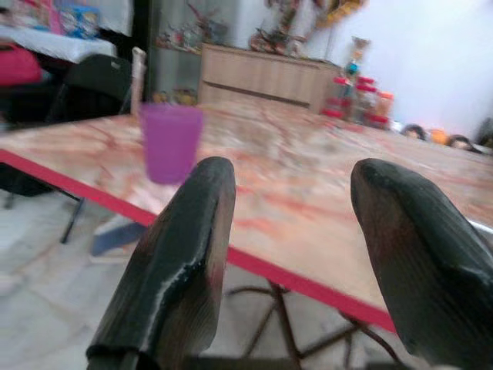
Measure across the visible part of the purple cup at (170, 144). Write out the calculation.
True span: about 6.0 cm
Opposite edges: (143, 144), (198, 144)
Span in pixels = 198 - 143 = 55 px
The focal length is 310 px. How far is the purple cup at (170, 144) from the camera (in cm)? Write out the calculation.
Distance from the camera = focal length * true span / span in pixels = 310 * 6.0 / 55 = 33.8 cm
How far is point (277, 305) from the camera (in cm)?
61.4
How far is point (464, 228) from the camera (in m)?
0.061
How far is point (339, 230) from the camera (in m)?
0.335
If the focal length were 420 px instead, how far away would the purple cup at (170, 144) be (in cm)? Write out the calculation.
Distance from the camera = focal length * true span / span in pixels = 420 * 6.0 / 55 = 45.8 cm
